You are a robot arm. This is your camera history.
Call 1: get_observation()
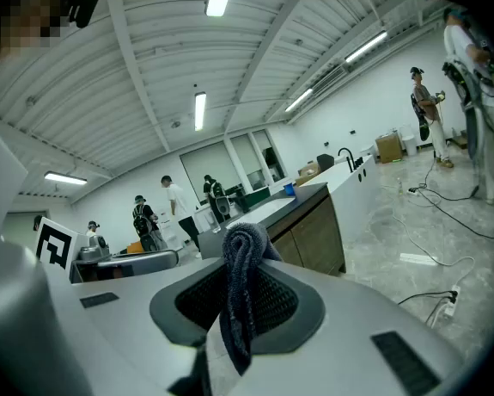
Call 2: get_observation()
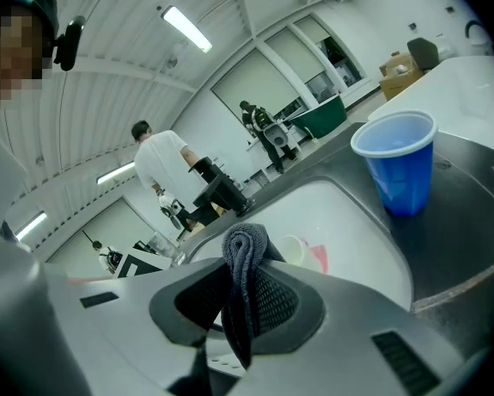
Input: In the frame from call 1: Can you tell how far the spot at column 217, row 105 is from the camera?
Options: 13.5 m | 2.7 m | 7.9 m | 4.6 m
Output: 2.7 m
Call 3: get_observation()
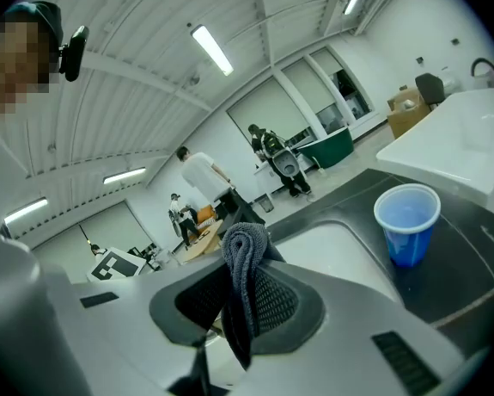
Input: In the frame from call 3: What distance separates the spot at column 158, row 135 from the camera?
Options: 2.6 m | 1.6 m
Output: 2.6 m
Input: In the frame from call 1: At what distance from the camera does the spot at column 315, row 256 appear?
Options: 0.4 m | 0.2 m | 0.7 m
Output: 0.7 m
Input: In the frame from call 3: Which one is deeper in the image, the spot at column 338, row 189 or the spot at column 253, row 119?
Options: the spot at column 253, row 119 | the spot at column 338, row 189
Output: the spot at column 253, row 119
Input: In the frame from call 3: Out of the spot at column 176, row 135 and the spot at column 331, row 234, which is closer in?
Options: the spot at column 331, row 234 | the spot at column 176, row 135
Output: the spot at column 331, row 234
